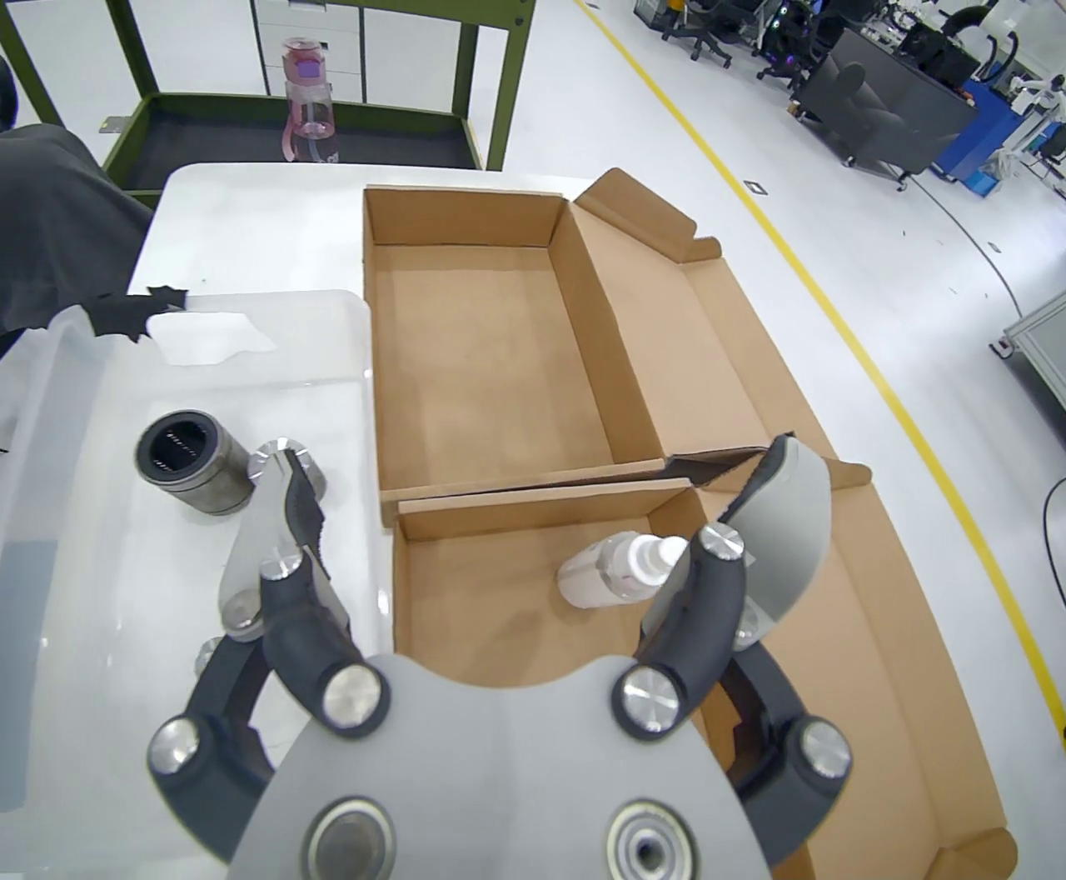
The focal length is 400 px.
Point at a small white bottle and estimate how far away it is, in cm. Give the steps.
Position in the image: (614, 574)
Edges: (618, 532), (627, 604)
Size in the image = √((627 − 618)² + (604 − 532)²) = 73 px
Physical size ≈ 4.1 cm
Distance from the camera = focal length × physical size ÷ size in the image = 400 × 4.1 ÷ 73 = 22.5 cm
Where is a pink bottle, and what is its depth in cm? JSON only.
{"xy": [306, 125], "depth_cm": 69.1}
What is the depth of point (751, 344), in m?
0.485
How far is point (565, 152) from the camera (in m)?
1.759
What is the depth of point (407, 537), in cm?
29.5
